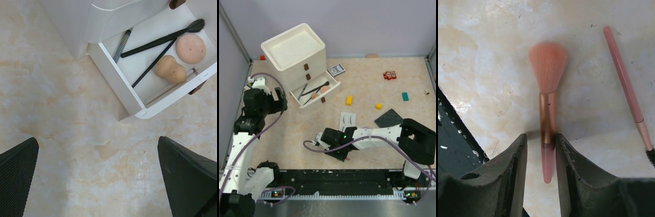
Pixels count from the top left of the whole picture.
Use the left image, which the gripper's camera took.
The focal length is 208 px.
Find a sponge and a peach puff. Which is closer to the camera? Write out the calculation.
Sponge: at (171, 69), depth: about 33.8 cm
Peach puff: at (190, 47), depth: about 38.0 cm
Compare the depths: 33.8 < 38.0
Answer: sponge
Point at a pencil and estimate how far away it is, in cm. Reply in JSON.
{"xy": [122, 44], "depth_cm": 36.5}
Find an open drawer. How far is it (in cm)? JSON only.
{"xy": [198, 76], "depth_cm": 31.4}
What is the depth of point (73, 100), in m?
0.350
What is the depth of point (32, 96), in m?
0.339
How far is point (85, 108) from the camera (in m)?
0.352
